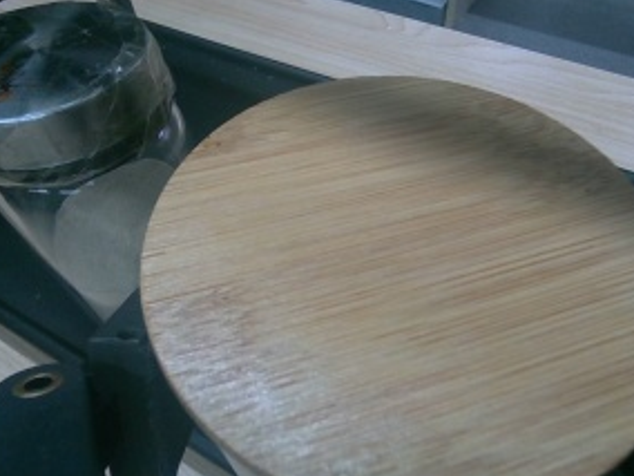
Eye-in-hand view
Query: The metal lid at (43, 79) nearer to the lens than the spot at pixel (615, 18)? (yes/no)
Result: Yes
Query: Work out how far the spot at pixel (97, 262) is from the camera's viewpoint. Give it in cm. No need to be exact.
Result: Depth: 15 centimeters.
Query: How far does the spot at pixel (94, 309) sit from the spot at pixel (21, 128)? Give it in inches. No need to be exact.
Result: About 3 inches apart.
